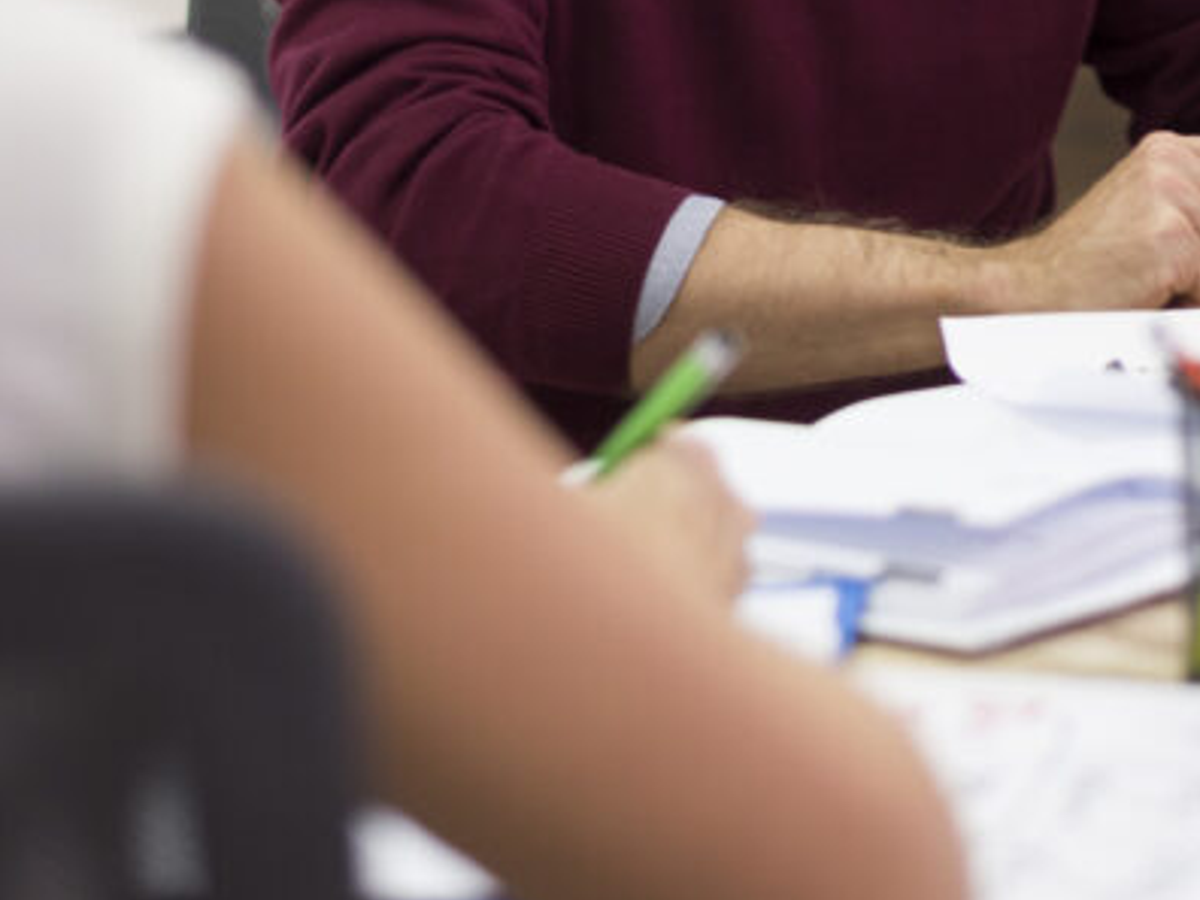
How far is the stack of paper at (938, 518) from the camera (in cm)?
124.1
